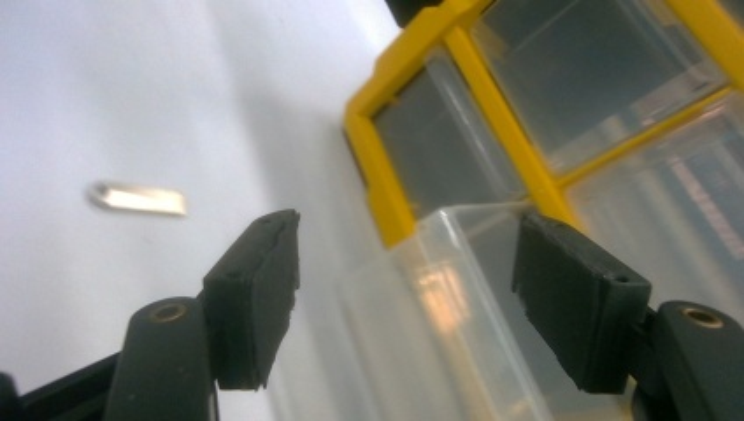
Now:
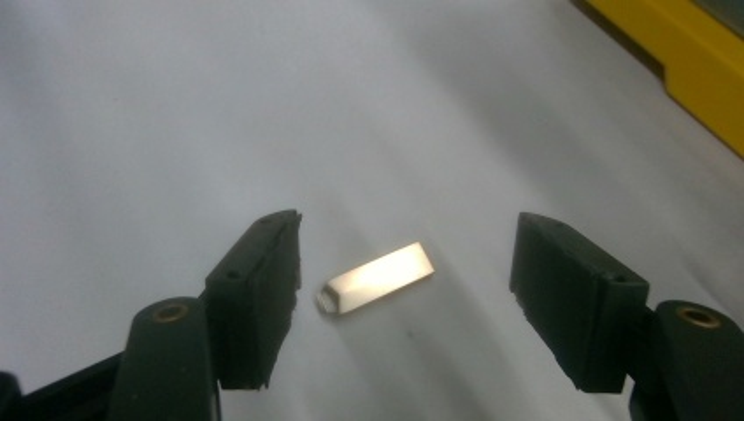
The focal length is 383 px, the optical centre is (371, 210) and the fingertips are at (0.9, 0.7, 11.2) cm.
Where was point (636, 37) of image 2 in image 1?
[361, 163]
